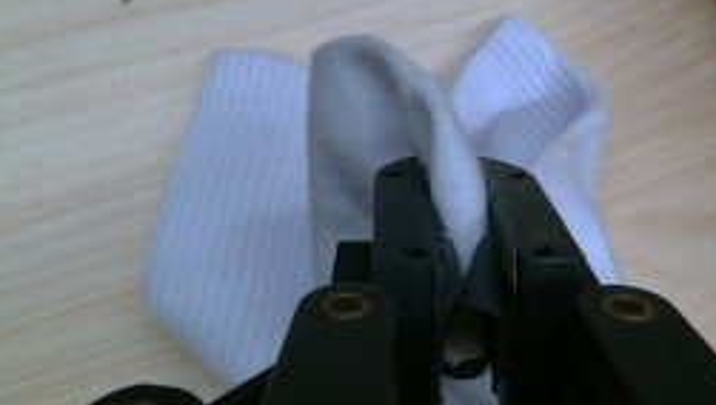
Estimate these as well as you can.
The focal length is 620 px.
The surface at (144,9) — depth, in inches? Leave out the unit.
7.6
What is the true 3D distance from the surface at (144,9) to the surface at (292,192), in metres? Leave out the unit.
0.074
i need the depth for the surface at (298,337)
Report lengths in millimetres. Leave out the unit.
69
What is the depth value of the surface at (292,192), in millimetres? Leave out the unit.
186
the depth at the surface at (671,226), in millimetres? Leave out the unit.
195
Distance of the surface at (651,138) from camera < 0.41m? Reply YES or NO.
YES
